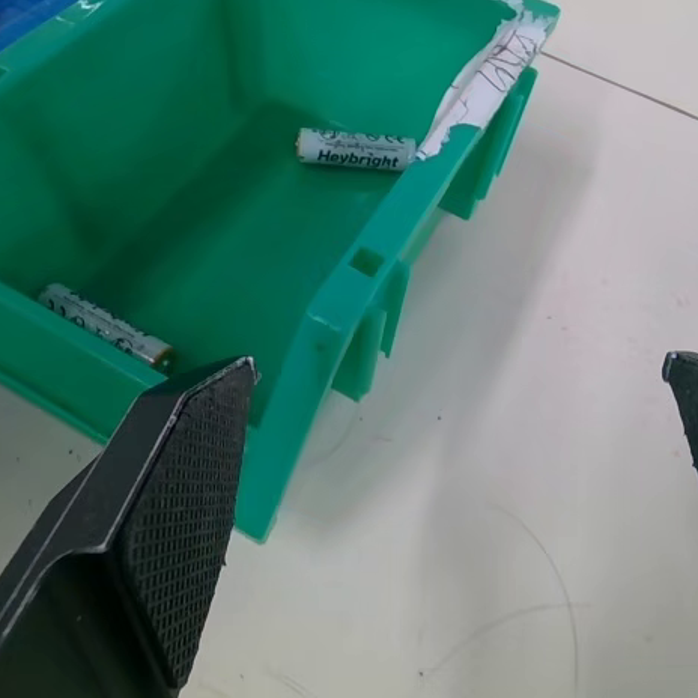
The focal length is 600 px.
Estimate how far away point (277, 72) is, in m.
0.261
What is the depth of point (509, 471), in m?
0.202
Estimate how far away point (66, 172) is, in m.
0.188
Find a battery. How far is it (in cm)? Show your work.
Position in the image: (158, 352)
Edges: (43, 290), (172, 362)
Apparent span = √((172 - 43)² + (362 - 290)²) = 148 px
Real span ≈ 4.9 cm
Depth = focal length · real span / apparent span = 600 · 4.9 / 148 = 19.9 cm
